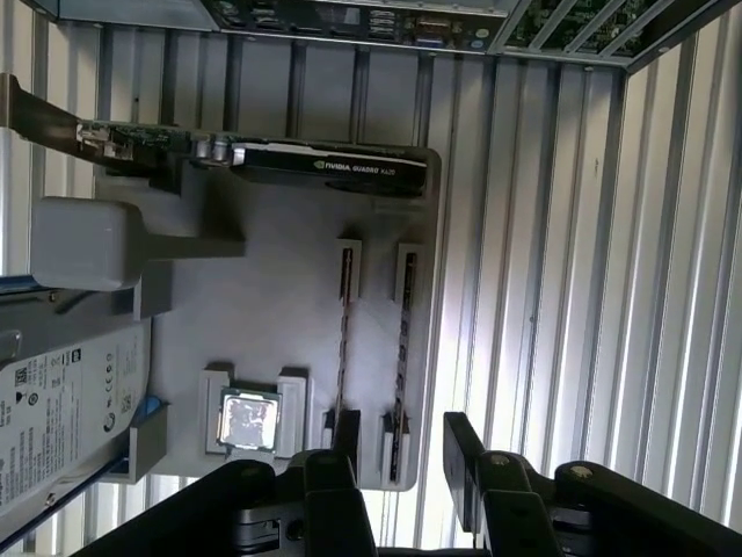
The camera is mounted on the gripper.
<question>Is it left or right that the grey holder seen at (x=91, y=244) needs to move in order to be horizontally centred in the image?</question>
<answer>right</answer>
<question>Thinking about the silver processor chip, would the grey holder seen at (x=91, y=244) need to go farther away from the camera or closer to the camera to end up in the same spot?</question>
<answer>farther</answer>
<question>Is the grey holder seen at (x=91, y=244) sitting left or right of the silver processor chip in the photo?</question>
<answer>left</answer>
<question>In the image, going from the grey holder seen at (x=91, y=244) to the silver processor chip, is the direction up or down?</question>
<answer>down</answer>
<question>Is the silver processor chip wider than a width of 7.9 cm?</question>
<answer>no</answer>
